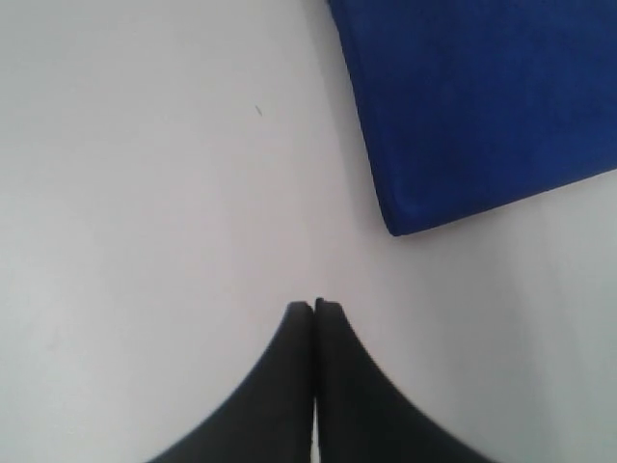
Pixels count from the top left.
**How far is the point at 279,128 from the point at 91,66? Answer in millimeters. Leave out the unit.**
109

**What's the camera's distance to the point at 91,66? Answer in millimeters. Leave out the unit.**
265

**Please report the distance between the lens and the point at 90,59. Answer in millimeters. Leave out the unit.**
265

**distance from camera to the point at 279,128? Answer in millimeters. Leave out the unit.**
285

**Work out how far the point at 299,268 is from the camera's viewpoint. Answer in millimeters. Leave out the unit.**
282

